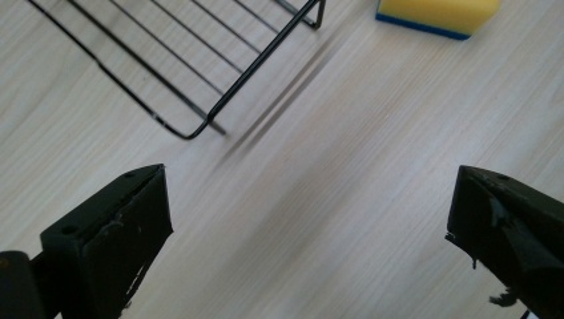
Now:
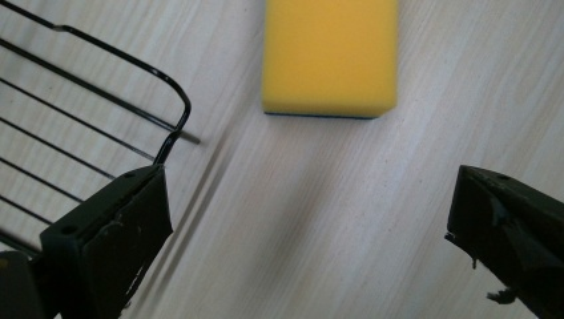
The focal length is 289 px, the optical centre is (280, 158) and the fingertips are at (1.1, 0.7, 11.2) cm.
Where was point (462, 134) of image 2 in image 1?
[536, 74]
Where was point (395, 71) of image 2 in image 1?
out of view
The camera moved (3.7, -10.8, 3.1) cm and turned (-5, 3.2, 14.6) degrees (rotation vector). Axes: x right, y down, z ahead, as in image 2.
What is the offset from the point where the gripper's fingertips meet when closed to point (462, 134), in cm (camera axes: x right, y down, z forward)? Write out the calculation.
Same point in image 1: (536, 74)
Lens distortion: small
With the camera's turn undone = (536, 74) rotated by (5, -3.2, -14.6) degrees = (486, -10)
Parallax in y = -10 - 134 = -144 px
Pixels from centre = -10 - 158 = -168 px
Depth = (focal length · move down - pixels from centre · move ahead) / parallax = (289 · (-10.8) - (-168) · 3.1) / (-144) = (-3121.2 - (-520.8)) / (-144) = -2600.4 / (-144) = 18.1 cm
Right of the camera = (x - centre x) · depth / focal length = (462 - 280) · 18.1 / 289 = 11.4 cm
Down from the camera = (y - centre y) · depth / focal length = (134 - 158) · 18.1 / 289 = -1.5 cm
Offset = (right, down, depth) - fingertips = (11.4, -1.5, 18.1) - (1.1, 0.7, 11.2) = (10.3, -2.2, 6.9) cm
Is that point where the fingertips would close? no
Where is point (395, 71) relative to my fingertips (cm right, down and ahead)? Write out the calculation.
Same point in image 1: out of view, so can't triangulate
Depth by eye ≈ 14.7 cm
Right of the camera = (x - centre x) · depth / focal length = (395 - 280) · 14.7 / 289 = 5.8 cm
Down from the camera = (y - centre y) · depth / focal length = (71 - 158) · 14.7 / 289 = -4.4 cm
Offset = (right, down, depth) - fingertips = (5.8, -4.4, 14.7) - (1.1, 0.7, 11.2) = (4.7, -5.1, 3.5) cm
Is that point where the fingertips would close? no
